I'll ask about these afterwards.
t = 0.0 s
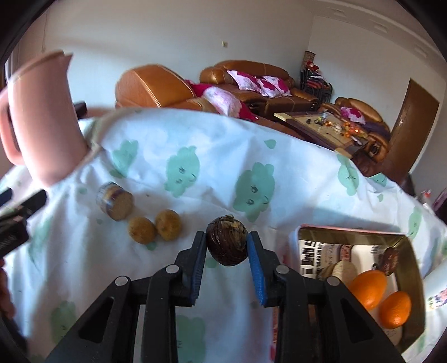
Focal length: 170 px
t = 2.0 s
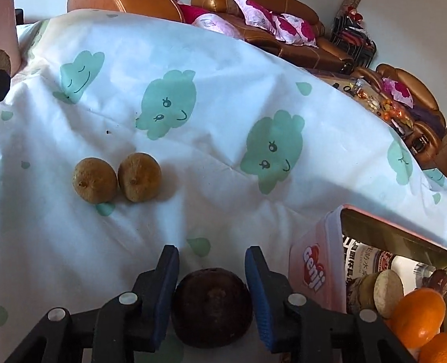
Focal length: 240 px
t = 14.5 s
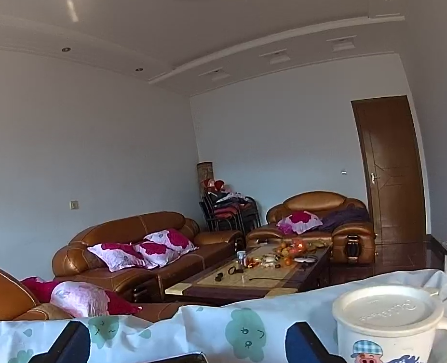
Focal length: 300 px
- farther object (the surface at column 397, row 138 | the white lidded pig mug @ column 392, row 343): The surface at column 397, row 138.
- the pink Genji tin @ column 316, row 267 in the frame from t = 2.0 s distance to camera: 11.2 centimetres.
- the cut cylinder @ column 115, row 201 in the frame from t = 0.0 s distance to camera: 15.5 centimetres.
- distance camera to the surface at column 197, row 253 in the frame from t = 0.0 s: 9.0 centimetres.
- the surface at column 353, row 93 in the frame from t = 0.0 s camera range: 254.0 centimetres.
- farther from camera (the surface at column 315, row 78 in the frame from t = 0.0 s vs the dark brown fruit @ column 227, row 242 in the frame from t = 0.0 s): The surface at column 315, row 78 in the frame from t = 0.0 s.
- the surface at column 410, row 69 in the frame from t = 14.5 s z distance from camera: 343.6 centimetres.
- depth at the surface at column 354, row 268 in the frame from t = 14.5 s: 296.0 centimetres.
